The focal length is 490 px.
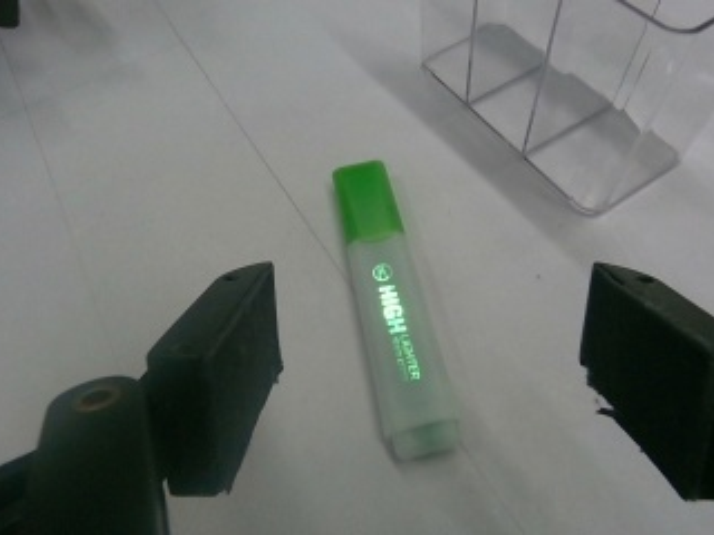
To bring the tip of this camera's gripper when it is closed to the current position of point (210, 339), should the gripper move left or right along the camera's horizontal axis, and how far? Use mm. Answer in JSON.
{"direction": "left", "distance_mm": 37}

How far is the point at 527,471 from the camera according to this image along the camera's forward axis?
0.509 feet

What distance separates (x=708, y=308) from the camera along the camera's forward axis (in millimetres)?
174

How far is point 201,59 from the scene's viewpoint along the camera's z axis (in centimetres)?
28.2

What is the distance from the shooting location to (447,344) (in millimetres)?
179

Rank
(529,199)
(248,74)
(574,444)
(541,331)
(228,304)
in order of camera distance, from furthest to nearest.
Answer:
(248,74) > (529,199) > (541,331) > (574,444) > (228,304)

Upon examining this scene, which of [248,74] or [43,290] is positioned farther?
[248,74]

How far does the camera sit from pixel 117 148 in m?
0.252

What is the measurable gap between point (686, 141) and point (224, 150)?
209 mm

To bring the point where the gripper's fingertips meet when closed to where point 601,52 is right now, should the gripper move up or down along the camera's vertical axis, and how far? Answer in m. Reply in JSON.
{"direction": "up", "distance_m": 0.077}

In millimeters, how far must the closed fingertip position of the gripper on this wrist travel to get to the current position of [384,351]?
60

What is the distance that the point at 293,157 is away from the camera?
0.774ft

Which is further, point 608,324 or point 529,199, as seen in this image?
point 529,199

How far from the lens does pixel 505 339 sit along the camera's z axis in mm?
177

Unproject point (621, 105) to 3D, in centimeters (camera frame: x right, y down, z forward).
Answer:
(9.0, -5.5, 15.9)

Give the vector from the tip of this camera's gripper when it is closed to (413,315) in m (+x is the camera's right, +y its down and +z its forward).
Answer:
(0.004, 0.011, 0.060)

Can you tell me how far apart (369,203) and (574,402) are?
4.24 inches

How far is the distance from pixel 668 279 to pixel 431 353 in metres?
0.101

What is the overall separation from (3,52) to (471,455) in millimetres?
344

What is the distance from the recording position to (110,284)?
0.211 m

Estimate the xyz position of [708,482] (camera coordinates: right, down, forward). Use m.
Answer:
(0.052, 0.032, 0.068)

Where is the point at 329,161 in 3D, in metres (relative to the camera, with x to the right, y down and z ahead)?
(-0.013, -0.050, 0.232)

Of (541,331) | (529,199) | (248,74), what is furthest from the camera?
(248,74)

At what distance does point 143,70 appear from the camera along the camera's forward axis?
0.281 m

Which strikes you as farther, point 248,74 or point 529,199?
point 248,74

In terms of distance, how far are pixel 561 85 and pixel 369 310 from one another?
0.359 ft

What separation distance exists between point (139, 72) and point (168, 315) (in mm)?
160
